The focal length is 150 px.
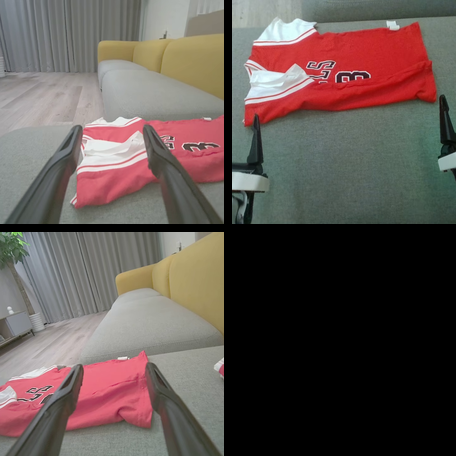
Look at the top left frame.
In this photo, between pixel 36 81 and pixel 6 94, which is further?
pixel 36 81

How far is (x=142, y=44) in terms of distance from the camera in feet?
7.249

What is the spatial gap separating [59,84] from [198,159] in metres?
2.361

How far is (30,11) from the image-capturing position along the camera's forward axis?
3000 mm

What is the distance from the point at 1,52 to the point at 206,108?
391.7cm

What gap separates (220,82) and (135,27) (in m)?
3.059

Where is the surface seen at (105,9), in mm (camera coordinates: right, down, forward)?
(-126, -2108, 3164)

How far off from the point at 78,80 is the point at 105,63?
2.583 feet

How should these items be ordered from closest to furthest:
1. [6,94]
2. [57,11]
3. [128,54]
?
[6,94]
[128,54]
[57,11]

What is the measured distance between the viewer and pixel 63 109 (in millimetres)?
1453

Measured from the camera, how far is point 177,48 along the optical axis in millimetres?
1289

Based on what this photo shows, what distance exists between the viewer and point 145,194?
0.668 feet

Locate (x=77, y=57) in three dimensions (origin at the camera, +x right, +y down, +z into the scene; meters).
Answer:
(-0.780, -1.223, 3.425)

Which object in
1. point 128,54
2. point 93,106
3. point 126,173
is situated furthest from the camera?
point 128,54

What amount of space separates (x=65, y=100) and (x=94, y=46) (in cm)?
213.0

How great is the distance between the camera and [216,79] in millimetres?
856

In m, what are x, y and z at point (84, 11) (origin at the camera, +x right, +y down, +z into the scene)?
(-0.560, -2.047, 3.125)

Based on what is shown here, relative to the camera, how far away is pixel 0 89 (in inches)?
80.14

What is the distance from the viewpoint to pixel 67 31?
10.550 feet

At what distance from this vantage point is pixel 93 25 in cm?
324.2

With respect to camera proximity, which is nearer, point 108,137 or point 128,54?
point 108,137

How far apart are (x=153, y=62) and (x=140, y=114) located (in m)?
1.355

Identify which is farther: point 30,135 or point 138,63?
point 138,63
